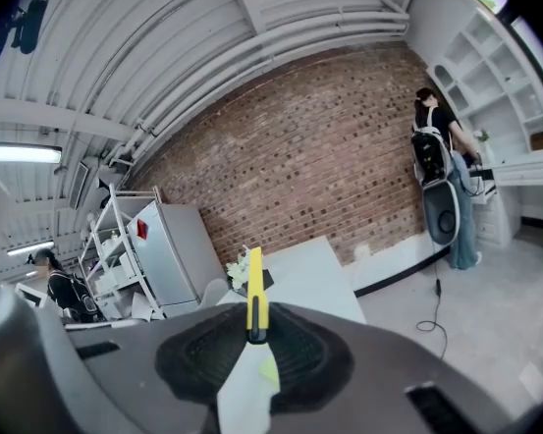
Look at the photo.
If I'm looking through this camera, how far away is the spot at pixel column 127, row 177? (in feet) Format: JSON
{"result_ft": 5.2}
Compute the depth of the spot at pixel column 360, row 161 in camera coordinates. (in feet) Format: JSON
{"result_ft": 3.9}
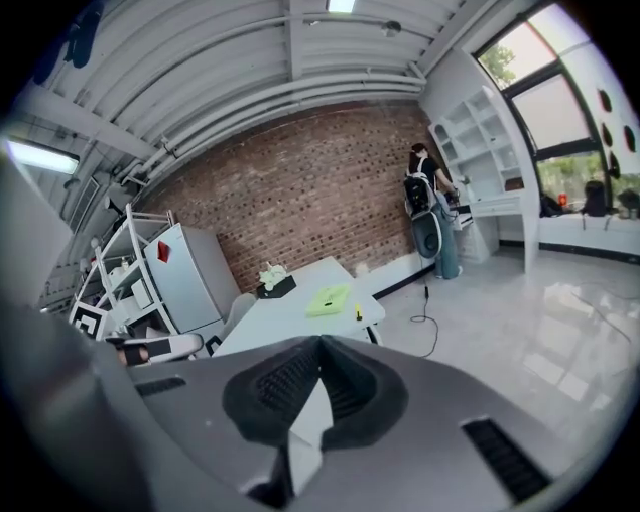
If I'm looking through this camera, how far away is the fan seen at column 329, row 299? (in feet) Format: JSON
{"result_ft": 1.7}
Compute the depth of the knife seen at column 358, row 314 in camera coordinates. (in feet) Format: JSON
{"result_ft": 1.3}
